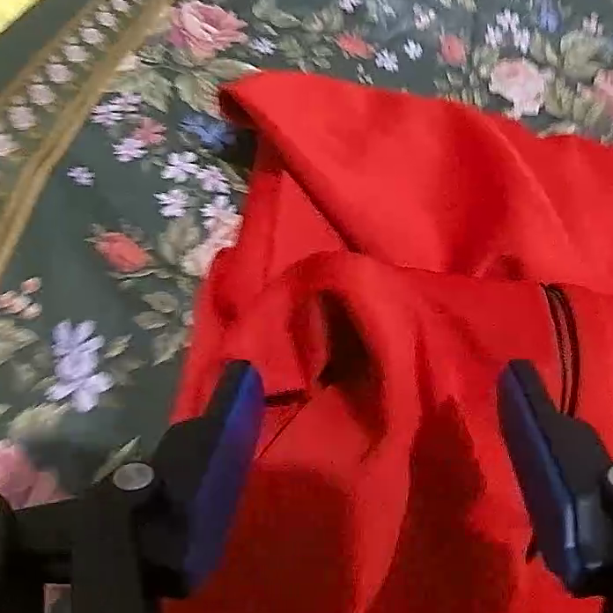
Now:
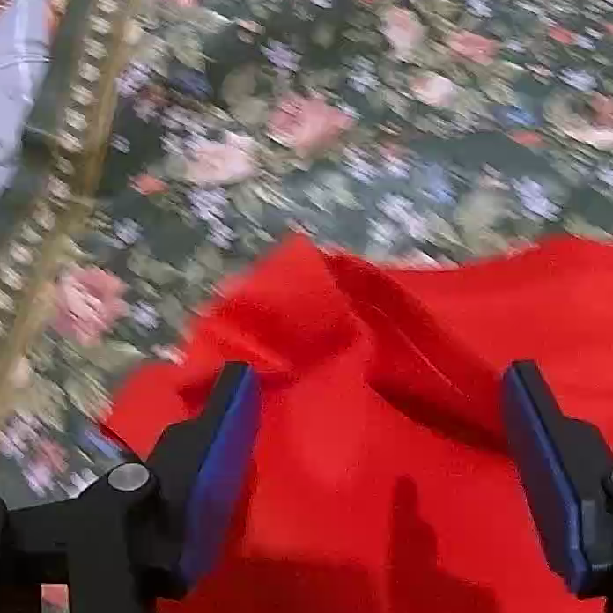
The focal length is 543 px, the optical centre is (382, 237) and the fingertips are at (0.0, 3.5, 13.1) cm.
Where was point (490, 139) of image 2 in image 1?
out of view
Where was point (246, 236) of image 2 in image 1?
[371, 5]
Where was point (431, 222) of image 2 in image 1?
[536, 40]
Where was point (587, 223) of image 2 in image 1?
out of view
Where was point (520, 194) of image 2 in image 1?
out of view
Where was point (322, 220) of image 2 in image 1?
[442, 12]
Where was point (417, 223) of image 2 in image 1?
[524, 38]
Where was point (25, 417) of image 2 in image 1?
[126, 95]
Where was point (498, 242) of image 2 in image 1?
[594, 72]
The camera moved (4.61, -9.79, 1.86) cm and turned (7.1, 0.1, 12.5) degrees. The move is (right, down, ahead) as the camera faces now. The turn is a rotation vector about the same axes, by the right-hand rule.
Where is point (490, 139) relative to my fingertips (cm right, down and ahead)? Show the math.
In image 1: out of view, so can't triangulate
Depth by eye ≈ 35.2 cm
Right of the camera ≈ 7.2 cm
Down from the camera ≈ -6.5 cm
Offset = (right, down, depth) - fingertips = (7.2, -6.5, 35.2) - (0.0, 3.5, 13.1) = (7.2, -10.0, 22.1) cm
If I closed now, would that point be between the fingertips? no
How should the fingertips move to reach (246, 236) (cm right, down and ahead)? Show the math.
In image 1: (371, 5)
Lens distortion: too large to triangulate
Depth by eye ≈ 31.2 cm
Right of the camera ≈ -8.0 cm
Down from the camera ≈ -0.1 cm
Offset = (right, down, depth) - fingertips = (-8.0, -0.1, 31.2) - (0.0, 3.5, 13.1) = (-8.0, -3.6, 18.1) cm
If I closed now, would that point be between the fingertips? no
